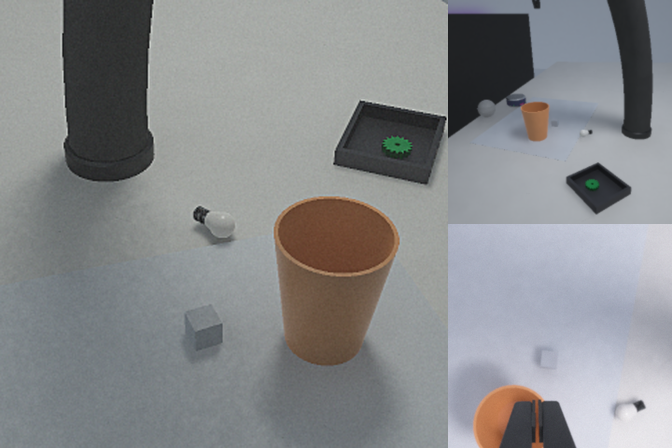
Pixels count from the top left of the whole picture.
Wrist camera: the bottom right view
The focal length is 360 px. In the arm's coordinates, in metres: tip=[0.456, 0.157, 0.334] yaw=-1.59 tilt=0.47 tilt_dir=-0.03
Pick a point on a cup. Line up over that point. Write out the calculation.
Cup: pixel (498, 416)
Going straight down, the gripper lands at: (536, 406)
Error right in the image ≈ -0.051 m
Error up in the image ≈ -0.012 m
Image right, in the arm's axes = (cos(yaw), sin(yaw)) = (cos(-1.59), sin(-1.59)) = (-0.019, -1.000)
Image up, in the arm's axes = (-sin(yaw), cos(yaw)) = (1.000, -0.019)
Move = error right × image right + error up × image up = -0.051 × (-0.019, -1.000) + (-0.012) × (1.000, -0.019) = (-0.011, 0.051) m
New position = tip + move = (0.456, 0.157) + (-0.011, 0.051) = (0.445, 0.208) m
Distance to move = √((-0.011)² + 0.051²) = 0.052 m
Lined up before moving (within 0.02 m)? 0.052 ≥ 0.02, so no
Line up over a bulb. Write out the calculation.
Bulb: pixel (629, 410)
Going straight down, the gripper lands at: (536, 406)
Error right in the image ≈ 0.122 m
Error up in the image ≈ -0.009 m
Image right, in the arm's axes = (cos(yaw), sin(yaw)) = (cos(-1.59), sin(-1.59)) = (-0.019, -1.000)
Image up, in the arm's axes = (-sin(yaw), cos(yaw)) = (1.000, -0.019)
Move = error right × image right + error up × image up = 0.122 × (-0.019, -1.000) + (-0.009) × (1.000, -0.019) = (-0.011, -0.122) m
New position = tip + move = (0.456, 0.157) + (-0.011, -0.122) = (0.445, 0.035) m
Distance to move = √((-0.011)² + (-0.122)²) = 0.122 m
Lined up before moving (within 0.02 m)? 0.122 ≥ 0.02, so no
